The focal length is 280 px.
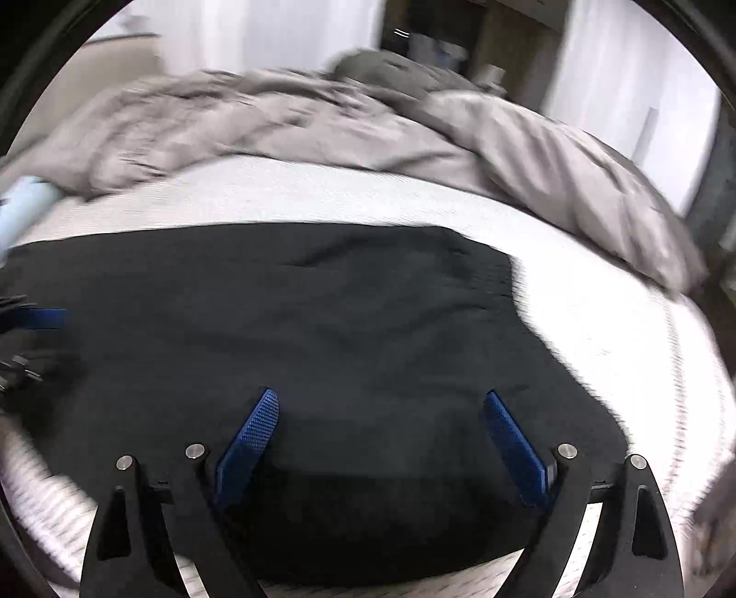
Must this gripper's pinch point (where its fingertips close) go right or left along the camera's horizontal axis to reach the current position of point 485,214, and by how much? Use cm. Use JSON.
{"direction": "right", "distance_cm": 18.7}

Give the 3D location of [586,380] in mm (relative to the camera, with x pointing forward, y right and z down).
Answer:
(238, 219, 64)

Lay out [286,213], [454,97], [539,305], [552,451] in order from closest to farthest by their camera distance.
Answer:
[552,451] < [539,305] < [286,213] < [454,97]

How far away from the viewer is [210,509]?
4.9 cm

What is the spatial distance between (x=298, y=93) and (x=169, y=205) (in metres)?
0.418

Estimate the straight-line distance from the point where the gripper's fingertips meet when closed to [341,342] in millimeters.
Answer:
76

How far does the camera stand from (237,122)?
50.1 cm

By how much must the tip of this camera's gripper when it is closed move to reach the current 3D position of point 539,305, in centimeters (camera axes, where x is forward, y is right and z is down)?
(17.6, 19.2, -5.3)

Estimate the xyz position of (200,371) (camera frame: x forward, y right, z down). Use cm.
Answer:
(17.0, -12.5, 3.7)

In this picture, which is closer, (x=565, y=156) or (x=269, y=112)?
(x=565, y=156)

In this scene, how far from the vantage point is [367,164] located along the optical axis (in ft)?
1.702

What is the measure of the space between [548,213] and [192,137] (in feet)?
2.680

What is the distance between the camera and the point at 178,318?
0.633 ft

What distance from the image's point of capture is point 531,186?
17.70 inches

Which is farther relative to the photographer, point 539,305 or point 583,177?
point 583,177

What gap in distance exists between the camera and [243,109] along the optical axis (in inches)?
19.64

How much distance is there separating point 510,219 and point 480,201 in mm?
72

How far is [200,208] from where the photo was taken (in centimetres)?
38.1

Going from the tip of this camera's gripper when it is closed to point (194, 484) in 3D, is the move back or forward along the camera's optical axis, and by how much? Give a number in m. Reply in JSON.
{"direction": "back", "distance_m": 0.074}

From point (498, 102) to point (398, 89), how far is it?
0.233 m

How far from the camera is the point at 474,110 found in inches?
17.95

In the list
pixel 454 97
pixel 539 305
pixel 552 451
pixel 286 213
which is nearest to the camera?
pixel 552 451

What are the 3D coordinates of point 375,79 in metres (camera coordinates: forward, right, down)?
(0.519, -0.008, -0.589)

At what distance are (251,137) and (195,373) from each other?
62.2cm

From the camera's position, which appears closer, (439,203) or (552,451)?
(552,451)

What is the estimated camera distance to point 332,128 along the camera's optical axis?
20.34 inches

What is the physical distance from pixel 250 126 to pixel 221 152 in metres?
0.093
